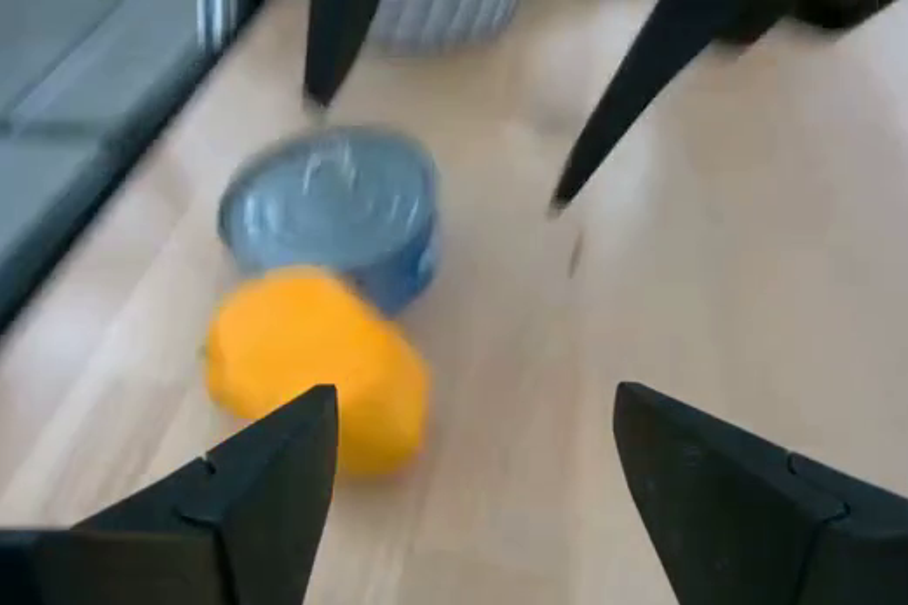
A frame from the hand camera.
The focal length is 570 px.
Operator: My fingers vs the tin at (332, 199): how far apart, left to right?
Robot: left by 4.9 cm
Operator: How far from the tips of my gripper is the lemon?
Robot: ~6.0 cm
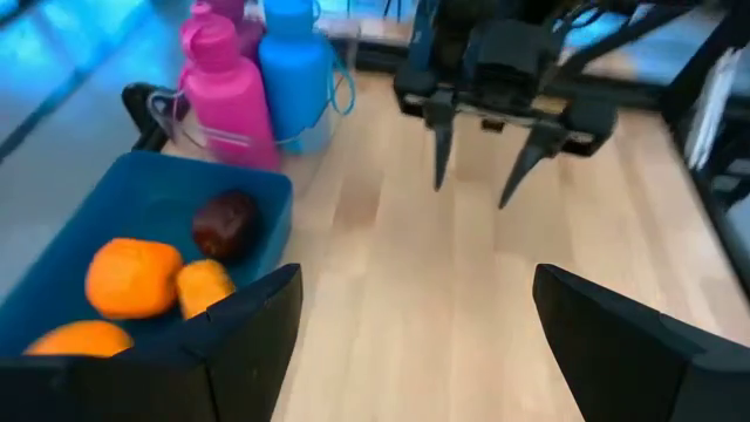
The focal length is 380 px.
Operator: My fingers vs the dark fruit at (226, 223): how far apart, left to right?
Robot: left by 16.0 cm
